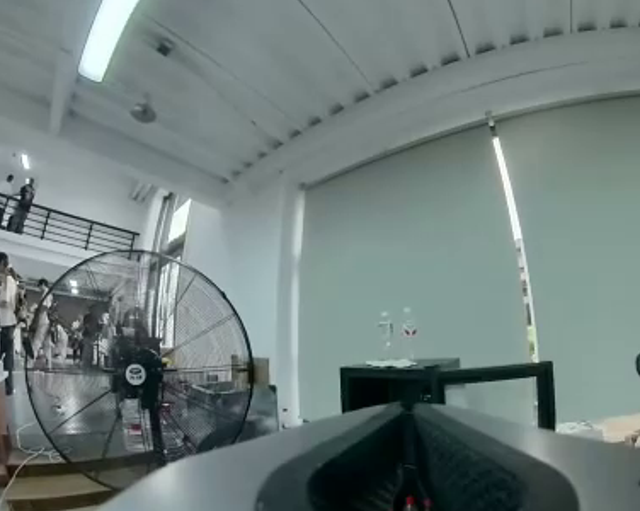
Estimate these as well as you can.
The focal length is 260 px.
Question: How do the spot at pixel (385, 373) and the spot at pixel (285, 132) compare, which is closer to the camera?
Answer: The spot at pixel (385, 373).

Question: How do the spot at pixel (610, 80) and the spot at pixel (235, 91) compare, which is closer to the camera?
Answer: The spot at pixel (610, 80).

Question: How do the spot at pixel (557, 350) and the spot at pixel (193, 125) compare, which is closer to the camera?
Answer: The spot at pixel (557, 350).

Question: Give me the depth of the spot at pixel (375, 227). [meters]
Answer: Roughly 1.97 m.

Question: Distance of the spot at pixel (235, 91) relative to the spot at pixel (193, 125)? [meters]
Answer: Roughly 0.68 m.

